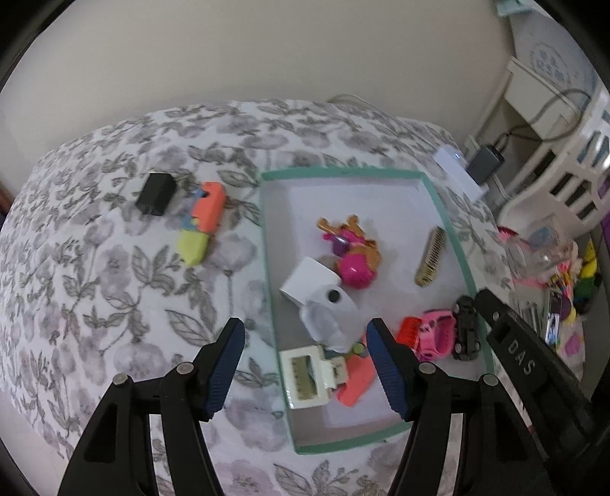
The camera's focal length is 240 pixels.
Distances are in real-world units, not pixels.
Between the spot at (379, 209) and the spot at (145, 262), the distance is 29.5 centimeters.
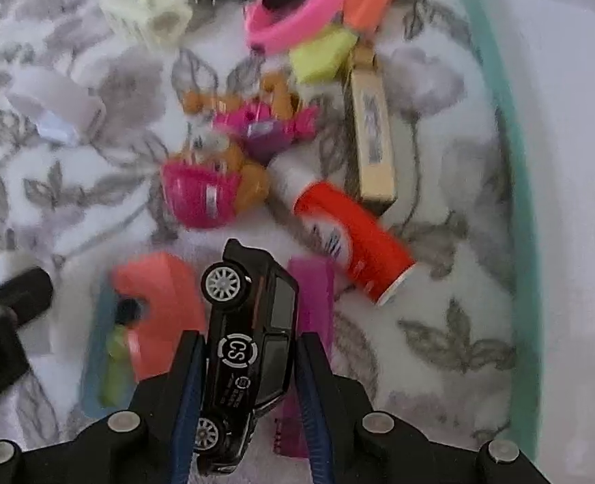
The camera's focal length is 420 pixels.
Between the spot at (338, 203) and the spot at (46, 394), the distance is 16.1 centimeters.
